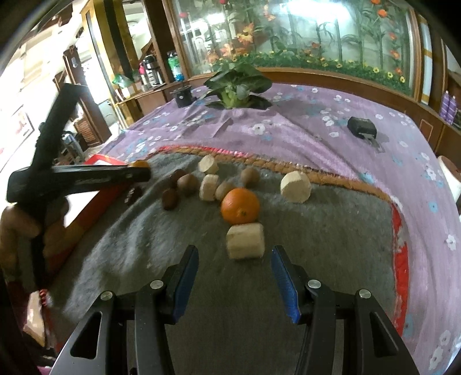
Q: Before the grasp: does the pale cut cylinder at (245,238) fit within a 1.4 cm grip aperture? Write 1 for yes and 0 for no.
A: 0
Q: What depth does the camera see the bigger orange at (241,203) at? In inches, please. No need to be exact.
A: 6 in
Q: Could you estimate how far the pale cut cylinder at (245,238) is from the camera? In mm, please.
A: 133 mm
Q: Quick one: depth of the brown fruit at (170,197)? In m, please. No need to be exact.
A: 0.20 m
